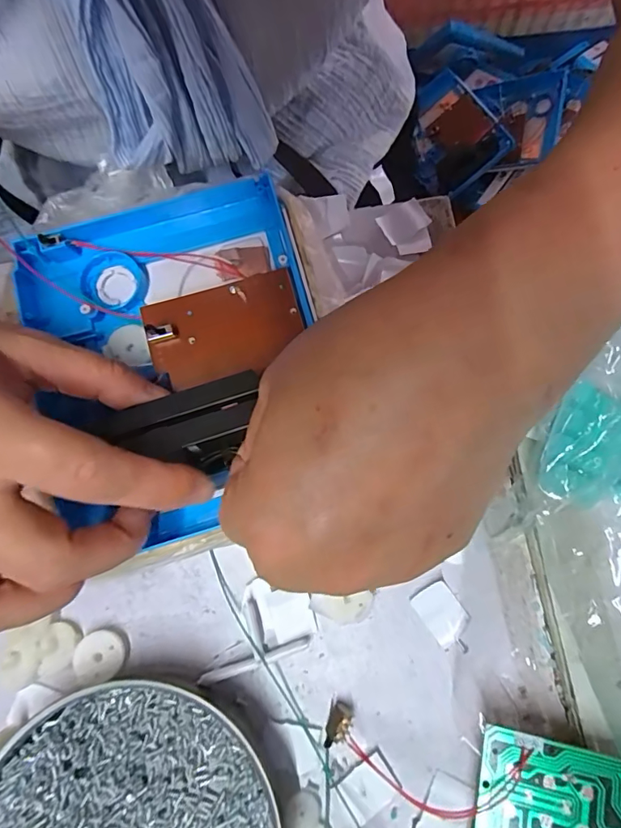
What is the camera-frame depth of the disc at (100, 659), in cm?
23.0
